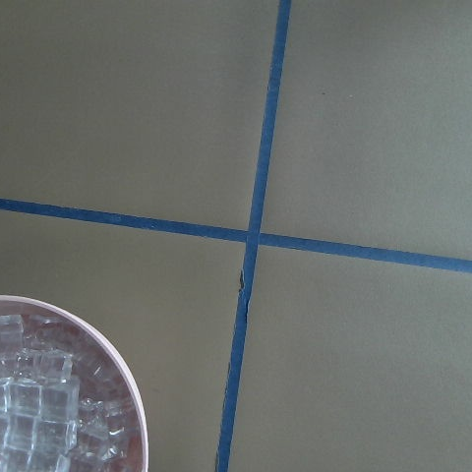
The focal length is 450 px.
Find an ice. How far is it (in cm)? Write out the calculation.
Location: (60, 397)
Edge pixels: (59, 420), (60, 384)
Apparent span = √((60 - 59)² + (420 - 384)²) = 36 px
Physical span ≈ 2.6 cm
Depth = focal length · physical span / apparent span = 450 · 2.6 / 36 = 32.5 cm
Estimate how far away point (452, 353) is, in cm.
36.6
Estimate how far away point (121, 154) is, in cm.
40.8
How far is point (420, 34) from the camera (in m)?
0.392
